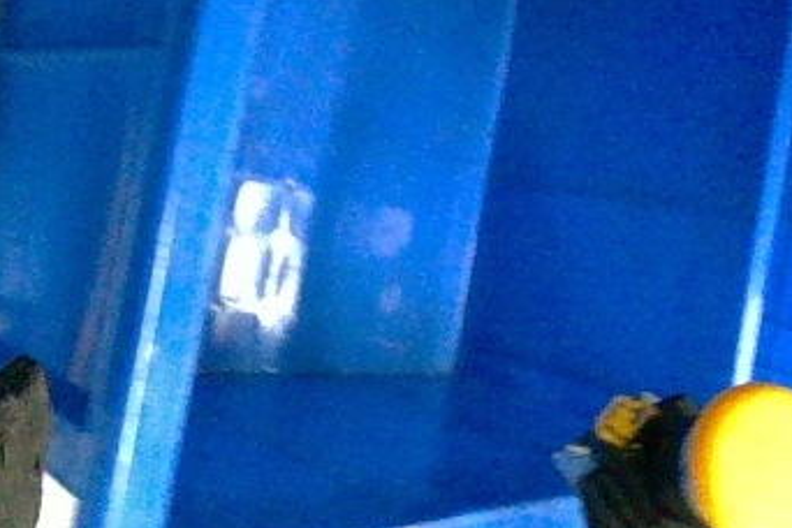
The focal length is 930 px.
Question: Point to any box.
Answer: [283, 188]

